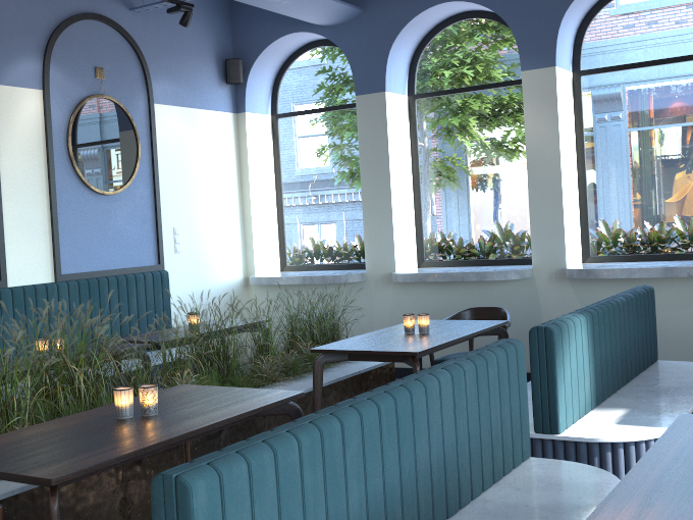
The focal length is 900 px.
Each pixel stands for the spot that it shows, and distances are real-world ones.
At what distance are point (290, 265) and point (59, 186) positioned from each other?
3.11m

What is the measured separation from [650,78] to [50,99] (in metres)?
4.97

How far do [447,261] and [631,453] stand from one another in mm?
4674

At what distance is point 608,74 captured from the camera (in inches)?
312

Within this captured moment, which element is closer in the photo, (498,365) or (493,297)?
(498,365)

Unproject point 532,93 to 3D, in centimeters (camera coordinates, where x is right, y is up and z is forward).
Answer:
(157, 141, 775)

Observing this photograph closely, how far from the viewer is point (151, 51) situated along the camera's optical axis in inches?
321

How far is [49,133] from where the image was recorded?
7.04 meters

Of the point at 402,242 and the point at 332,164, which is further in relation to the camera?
the point at 332,164

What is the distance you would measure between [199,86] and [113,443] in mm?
6100

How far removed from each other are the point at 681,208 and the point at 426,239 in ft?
7.63

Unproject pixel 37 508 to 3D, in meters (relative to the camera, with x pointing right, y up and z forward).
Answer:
(-1.32, -1.06, 3.79)

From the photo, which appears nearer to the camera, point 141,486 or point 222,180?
point 141,486

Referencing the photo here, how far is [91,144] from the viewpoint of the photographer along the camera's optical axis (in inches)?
293

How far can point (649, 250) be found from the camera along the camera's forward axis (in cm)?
785

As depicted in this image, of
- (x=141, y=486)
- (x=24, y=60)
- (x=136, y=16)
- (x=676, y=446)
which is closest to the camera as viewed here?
(x=676, y=446)

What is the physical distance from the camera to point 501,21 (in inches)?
328

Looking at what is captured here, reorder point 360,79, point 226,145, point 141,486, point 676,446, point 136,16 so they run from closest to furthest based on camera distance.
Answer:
1. point 676,446
2. point 141,486
3. point 136,16
4. point 360,79
5. point 226,145

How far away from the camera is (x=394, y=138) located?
856 cm

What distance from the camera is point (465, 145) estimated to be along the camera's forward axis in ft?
28.2

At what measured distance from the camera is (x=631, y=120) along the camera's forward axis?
785 centimetres

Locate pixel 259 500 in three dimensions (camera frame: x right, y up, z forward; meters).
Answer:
(-0.21, -0.57, 2.16)

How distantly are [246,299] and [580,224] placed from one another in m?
3.40
